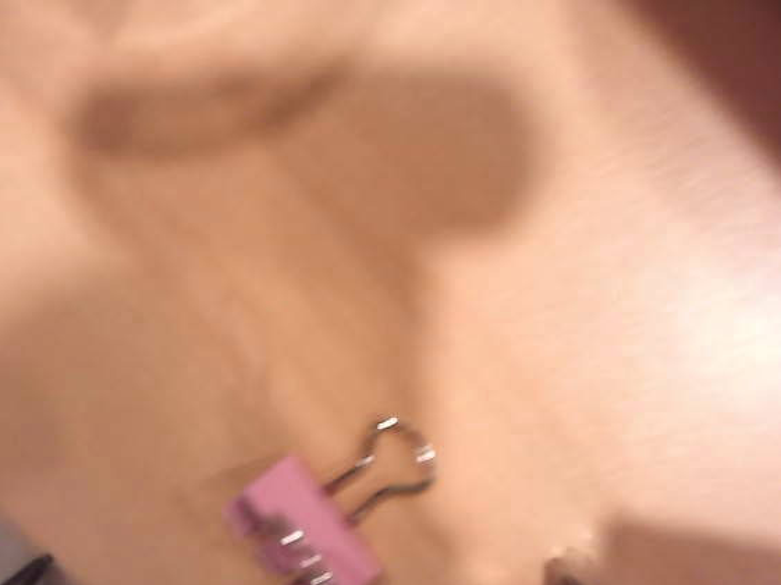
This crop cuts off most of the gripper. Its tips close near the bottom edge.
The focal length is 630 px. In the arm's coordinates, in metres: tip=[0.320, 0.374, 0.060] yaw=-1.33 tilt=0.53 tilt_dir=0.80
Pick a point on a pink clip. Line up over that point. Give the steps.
Pink clip: at (313, 543)
Going straight down, the gripper lands at: (344, 530)
Offset right in the image: about -0.006 m
Offset up in the image: about -0.004 m
Image right, in the arm's axes = (cos(yaw), sin(yaw)) = (cos(-1.33), sin(-1.33)) = (0.238, -0.971)
Image up, in the arm's axes = (-sin(yaw), cos(yaw)) = (0.971, 0.238)
Move = offset right * image right + offset up * image up = -0.006 * (0.238, -0.971) + (-0.004) * (0.971, 0.238) = (-0.005, 0.005) m
Goal = tip + move = (0.320, 0.374) + (-0.005, 0.005) = (0.315, 0.379) m
Length of the move = sqrt((-0.005)^2 + 0.005^2) = 0.007 m
Lined up already (within 0.02 m)? 0.007 < 0.02, so yes
